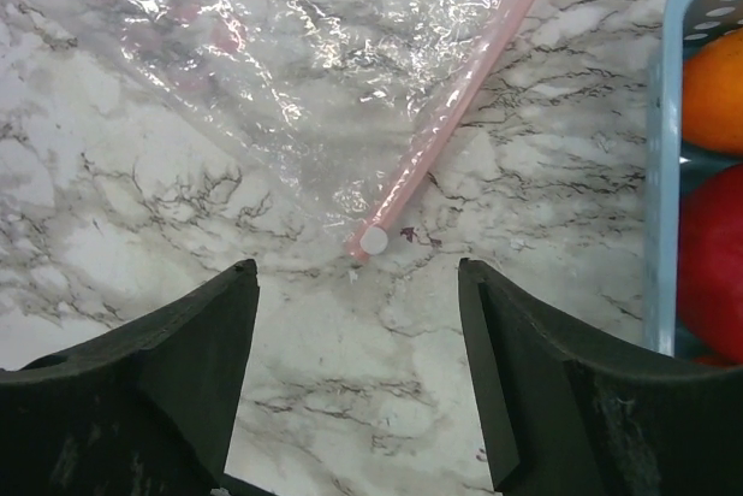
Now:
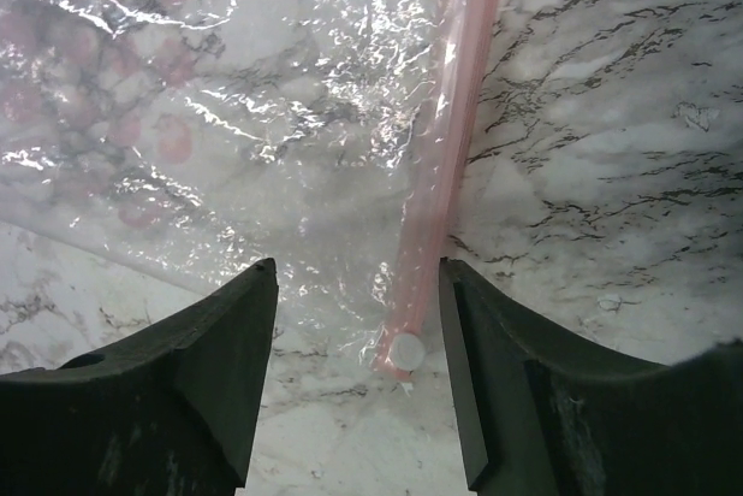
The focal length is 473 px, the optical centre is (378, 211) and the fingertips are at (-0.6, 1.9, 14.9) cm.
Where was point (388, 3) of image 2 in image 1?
[456, 1]
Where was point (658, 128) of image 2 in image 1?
[581, 142]
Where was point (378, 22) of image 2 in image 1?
[442, 10]
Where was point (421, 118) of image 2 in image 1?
[442, 85]
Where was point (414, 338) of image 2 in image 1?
[382, 233]
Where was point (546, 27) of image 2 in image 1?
[540, 57]
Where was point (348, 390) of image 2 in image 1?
[302, 271]
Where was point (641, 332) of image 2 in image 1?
[529, 268]
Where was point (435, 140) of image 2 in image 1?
[446, 104]
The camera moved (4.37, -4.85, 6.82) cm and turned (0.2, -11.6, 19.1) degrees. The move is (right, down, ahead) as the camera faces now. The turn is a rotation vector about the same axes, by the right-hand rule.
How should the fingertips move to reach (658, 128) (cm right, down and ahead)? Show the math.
Match in image 1: (581, 142)
Lens distortion: small
Corrected for the turn = (581, 142) rotated by (-0.2, 11.6, -19.1) degrees = (666, 50)
Disparity in y = 50 - 128 = -78 px
Pixels from centre = 50 - 211 = -161 px
Depth = (focal length * move down - pixels from centre * move ahead) / disparity = (473 * (-4.85) - (-161) * 6.82) / (-78) = (-2294.05 - (-1098.02)) / (-78) = -1196.03 / (-78) = 15.3 cm
Right of the camera = (x - centre x) * depth / focal length = (658 - 378) * 15.3 / 473 = 9.1 cm
Down from the camera = (y - centre y) * depth / focal length = (128 - 211) * 15.3 / 473 = -2.7 cm
From the fingertips = (right, down, depth) - fingertips = (9.1, -2.7, 15.3) - (-0.6, 1.9, 14.9) = (9.7, -4.6, 0.4) cm
If I closed now, would that point be between the fingertips? no
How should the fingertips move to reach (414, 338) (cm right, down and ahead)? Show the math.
Match in image 1: (382, 233)
Lens distortion: small
Corrected for the turn = (382, 233) rotated by (-0.2, 11.6, -19.1) degrees = (485, 216)
Disparity in y = 216 - 338 = -122 px
Pixels from centre = 216 - 211 = 5 px
Depth = (focal length * move down - pixels from centre * move ahead) / disparity = (473 * (-4.85) - 5 * 6.82) / (-122) = (-2294.05 - 34.1) / (-122) = -2328.15 / (-122) = 19.1 cm
Right of the camera = (x - centre x) * depth / focal length = (414 - 378) * 19.1 / 473 = 1.5 cm
Down from the camera = (y - centre y) * depth / focal length = (338 - 211) * 19.1 / 473 = 5.1 cm
From the fingertips = (right, down, depth) - fingertips = (1.5, 5.1, 19.1) - (-0.6, 1.9, 14.9) = (2.1, 3.2, 4.2) cm
If I closed now, would that point be between the fingertips? no
